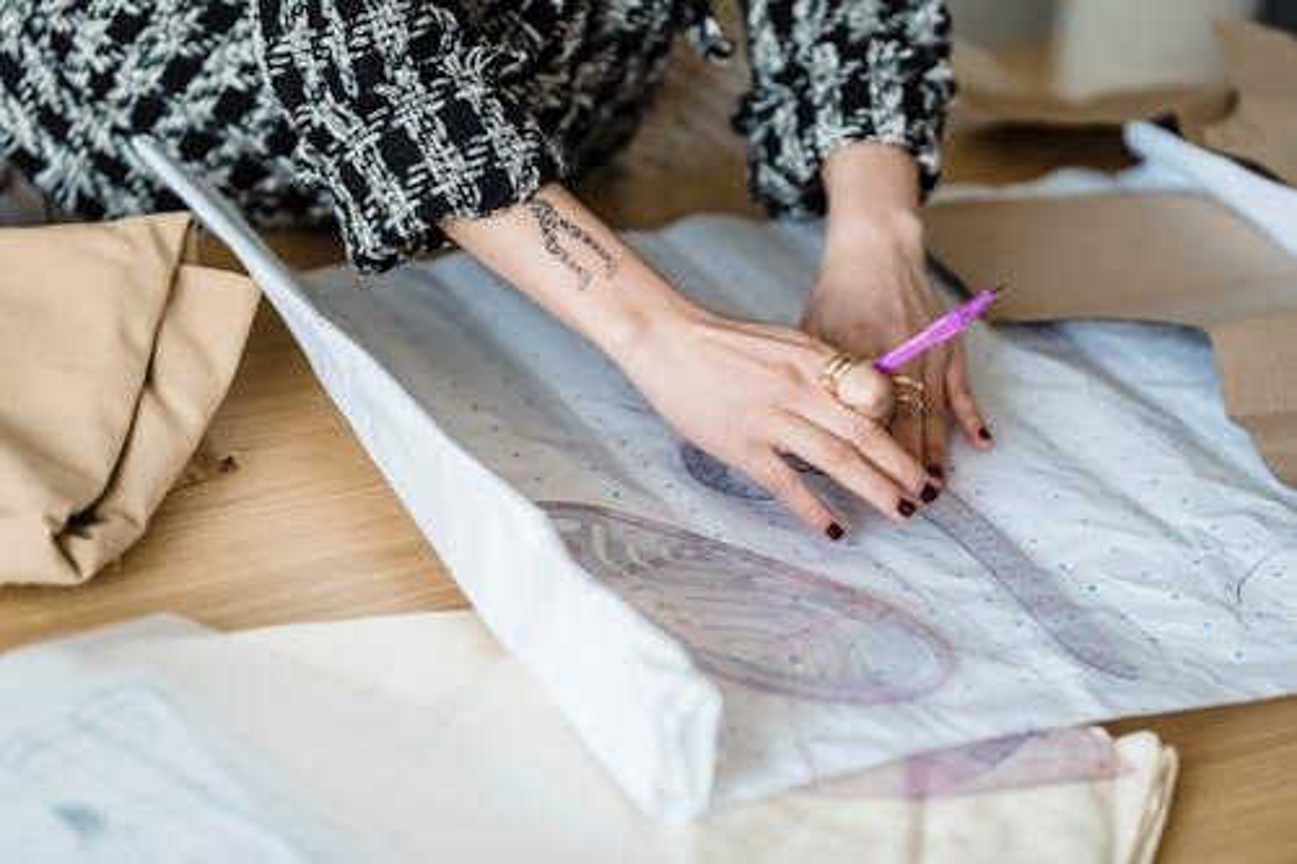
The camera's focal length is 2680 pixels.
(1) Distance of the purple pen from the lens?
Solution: about 1.44 m
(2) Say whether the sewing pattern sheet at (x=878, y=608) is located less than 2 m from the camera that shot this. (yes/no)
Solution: yes
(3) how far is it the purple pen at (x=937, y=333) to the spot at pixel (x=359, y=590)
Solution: about 0.34 m
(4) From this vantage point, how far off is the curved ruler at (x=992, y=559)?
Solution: about 1.38 m
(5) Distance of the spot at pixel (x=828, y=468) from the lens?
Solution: about 1.39 m
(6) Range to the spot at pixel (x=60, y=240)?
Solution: about 1.43 m
